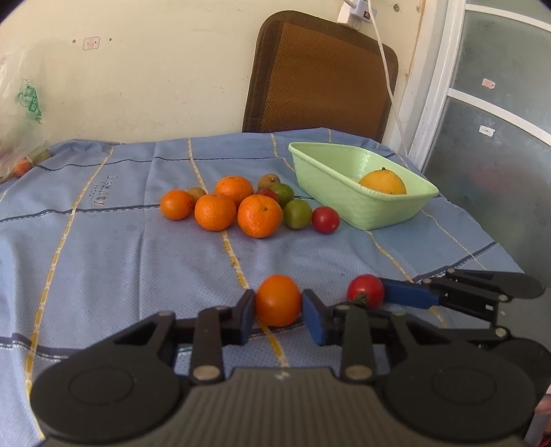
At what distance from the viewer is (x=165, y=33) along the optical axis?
33.3 centimetres

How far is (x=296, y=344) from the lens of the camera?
0.141 metres

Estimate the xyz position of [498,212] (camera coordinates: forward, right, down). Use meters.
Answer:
(0.412, 0.493, -0.033)

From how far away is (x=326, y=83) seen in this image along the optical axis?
1.595 feet

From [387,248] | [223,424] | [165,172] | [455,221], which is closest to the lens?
[223,424]

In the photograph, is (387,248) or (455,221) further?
(455,221)

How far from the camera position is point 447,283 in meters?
0.149

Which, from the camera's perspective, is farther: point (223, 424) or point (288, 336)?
point (288, 336)

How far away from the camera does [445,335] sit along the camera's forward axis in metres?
0.066

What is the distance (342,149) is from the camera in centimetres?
39.6

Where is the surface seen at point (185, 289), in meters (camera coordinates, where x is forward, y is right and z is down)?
(0.164, -0.061, 0.045)

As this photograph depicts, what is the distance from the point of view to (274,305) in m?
0.140

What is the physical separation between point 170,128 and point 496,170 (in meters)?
0.689

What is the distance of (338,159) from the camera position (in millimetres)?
396

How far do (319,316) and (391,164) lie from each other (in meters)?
0.340

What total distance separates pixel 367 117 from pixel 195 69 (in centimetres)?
41.9

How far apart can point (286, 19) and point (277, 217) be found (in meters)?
0.407

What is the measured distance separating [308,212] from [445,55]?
60.7 cm

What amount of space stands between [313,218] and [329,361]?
0.144m

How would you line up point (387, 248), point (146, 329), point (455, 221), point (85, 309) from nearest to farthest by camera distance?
1. point (146, 329)
2. point (85, 309)
3. point (387, 248)
4. point (455, 221)

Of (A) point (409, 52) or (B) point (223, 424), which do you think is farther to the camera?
(A) point (409, 52)

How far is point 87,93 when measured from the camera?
0.332 m

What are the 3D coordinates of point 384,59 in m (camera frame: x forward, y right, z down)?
(0.400, 0.210, -0.329)
